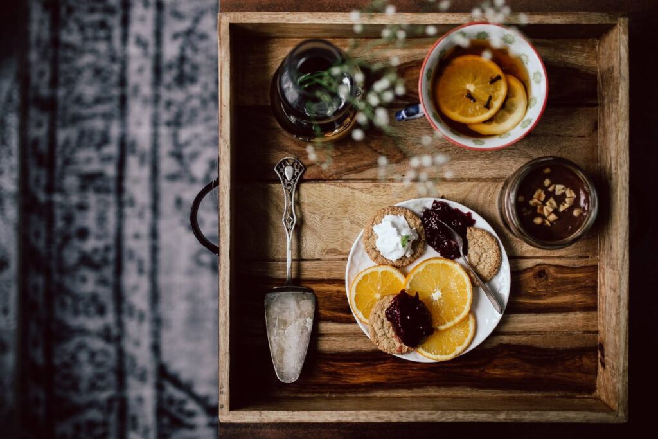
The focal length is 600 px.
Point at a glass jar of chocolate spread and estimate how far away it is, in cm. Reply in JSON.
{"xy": [548, 202], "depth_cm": 56.6}
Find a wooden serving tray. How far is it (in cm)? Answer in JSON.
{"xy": [337, 200], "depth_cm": 59.4}
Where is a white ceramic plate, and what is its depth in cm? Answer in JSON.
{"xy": [479, 297], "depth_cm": 58.5}
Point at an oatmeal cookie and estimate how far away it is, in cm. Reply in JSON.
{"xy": [373, 236], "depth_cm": 57.9}
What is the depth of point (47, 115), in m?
0.729
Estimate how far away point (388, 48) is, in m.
0.593
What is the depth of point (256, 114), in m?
0.593
